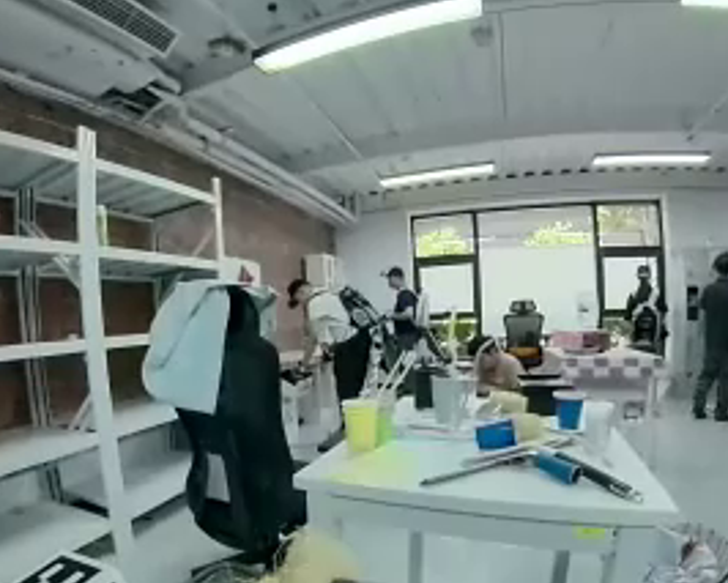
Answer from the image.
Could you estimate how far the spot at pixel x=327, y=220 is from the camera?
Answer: 5.72 meters.
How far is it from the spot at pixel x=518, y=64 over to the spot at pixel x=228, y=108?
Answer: 2.31 meters.
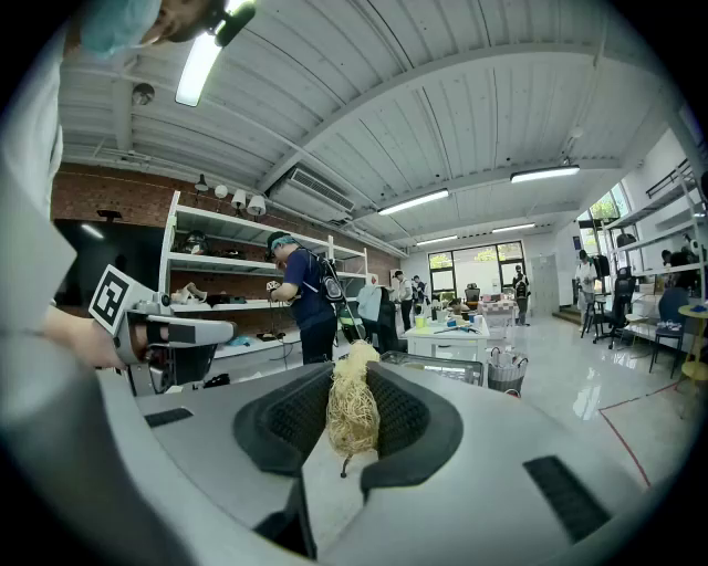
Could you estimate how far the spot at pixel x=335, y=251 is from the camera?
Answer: 2.84 meters.
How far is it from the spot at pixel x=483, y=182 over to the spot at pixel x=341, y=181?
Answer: 2.32 meters.
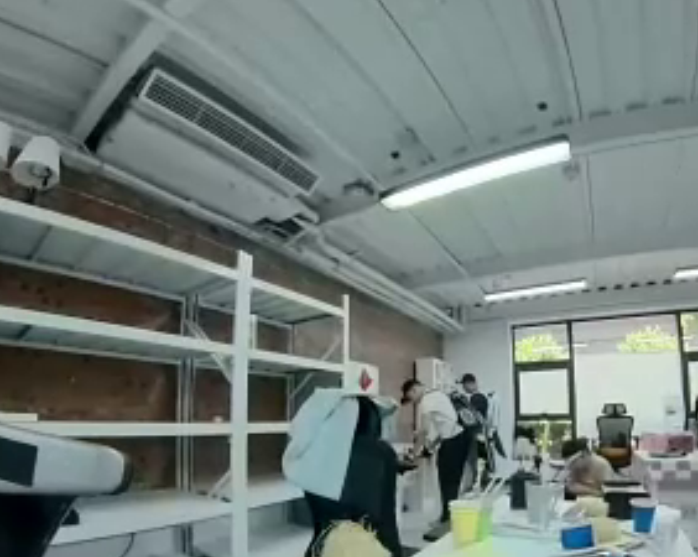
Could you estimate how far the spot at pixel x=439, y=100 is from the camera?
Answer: 2.29 meters.
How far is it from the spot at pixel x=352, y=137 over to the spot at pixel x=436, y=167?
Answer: 0.67 meters.
